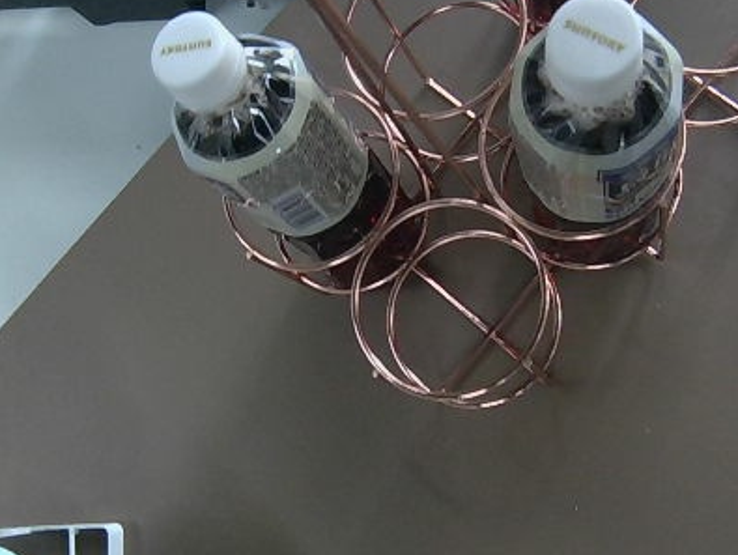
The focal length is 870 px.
Estimate the true distance between the surface at (660, 238) and the basket at (552, 303).

2.6 inches

Estimate the true distance between the surface at (10, 40) and the tea bottle at (596, 113).

24.0 inches

Estimate the true distance between the surface at (146, 206) and the surface at (679, 268).

12.7 inches

Estimate the true distance between the surface at (245, 268) and the surface at (490, 393).

6.5 inches

How far is the basket at (552, 303) from where the picture was taken?

18.3 inches

Need the farther of the surface at (245, 268) and the tea bottle at (596, 113) from the camera.

The surface at (245, 268)

the camera and the surface at (213, 378) more than 8.2 inches apart?

Yep

